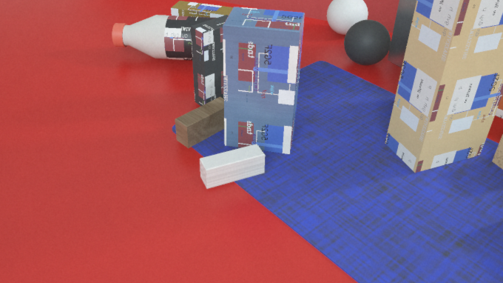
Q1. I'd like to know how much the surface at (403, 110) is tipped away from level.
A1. 90°

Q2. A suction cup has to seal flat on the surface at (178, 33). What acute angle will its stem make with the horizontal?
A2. 36°

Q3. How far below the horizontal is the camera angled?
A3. 37°

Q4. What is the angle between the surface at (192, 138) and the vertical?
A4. 0°

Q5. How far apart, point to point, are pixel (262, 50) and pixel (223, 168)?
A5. 10.7 cm

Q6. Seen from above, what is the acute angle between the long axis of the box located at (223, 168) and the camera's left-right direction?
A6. 24°

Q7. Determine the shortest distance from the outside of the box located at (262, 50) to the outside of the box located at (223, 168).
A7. 1.8 cm

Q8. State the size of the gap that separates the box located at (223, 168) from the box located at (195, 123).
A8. 4.4 cm

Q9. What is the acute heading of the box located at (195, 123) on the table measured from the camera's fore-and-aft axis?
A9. 44°

